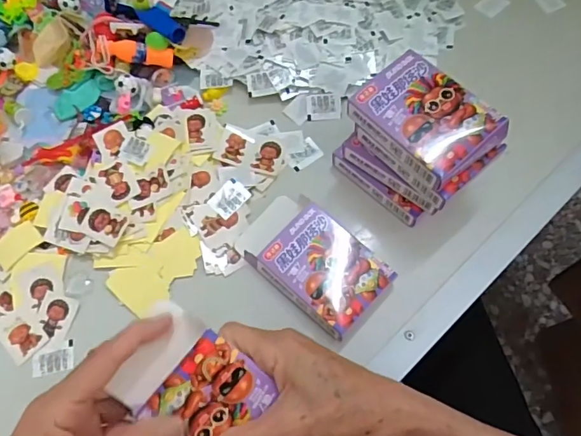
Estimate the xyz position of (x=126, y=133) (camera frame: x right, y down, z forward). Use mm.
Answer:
(-149, -77, 428)

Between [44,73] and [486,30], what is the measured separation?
454 mm

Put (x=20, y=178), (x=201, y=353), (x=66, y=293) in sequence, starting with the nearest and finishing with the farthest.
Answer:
(x=201, y=353)
(x=66, y=293)
(x=20, y=178)

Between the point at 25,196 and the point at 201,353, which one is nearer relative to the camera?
the point at 201,353

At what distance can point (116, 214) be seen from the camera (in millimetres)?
402

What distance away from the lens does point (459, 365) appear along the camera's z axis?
1.818 ft

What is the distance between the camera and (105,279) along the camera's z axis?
396 millimetres

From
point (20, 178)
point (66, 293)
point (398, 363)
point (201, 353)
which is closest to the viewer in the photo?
point (201, 353)

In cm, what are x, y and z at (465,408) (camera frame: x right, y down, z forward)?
(20.2, 22.0, 54.2)

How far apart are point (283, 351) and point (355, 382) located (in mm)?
47

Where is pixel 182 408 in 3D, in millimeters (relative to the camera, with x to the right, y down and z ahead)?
(-64, 114, 280)

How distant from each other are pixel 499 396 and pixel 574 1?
42.7 centimetres

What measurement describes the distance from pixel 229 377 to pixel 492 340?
0.38m

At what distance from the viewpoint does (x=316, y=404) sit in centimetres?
27.7

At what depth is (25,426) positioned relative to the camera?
245 mm

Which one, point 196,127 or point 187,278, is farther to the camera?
point 196,127

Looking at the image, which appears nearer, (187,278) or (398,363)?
(398,363)

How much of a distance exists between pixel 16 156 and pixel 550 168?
1.609 feet

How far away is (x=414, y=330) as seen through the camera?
1.204ft

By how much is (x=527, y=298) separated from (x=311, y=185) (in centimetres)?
78.2

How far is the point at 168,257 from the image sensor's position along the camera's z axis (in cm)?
39.5

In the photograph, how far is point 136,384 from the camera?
29.4 centimetres

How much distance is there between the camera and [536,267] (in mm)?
1022
